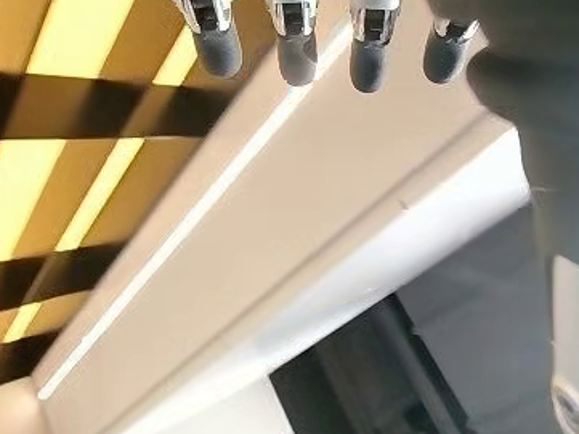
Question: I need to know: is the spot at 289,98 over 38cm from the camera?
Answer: Yes

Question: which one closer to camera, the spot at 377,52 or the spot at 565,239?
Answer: The spot at 565,239

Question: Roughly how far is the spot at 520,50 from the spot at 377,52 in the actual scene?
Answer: 11.8cm

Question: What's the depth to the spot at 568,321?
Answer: 7.8cm

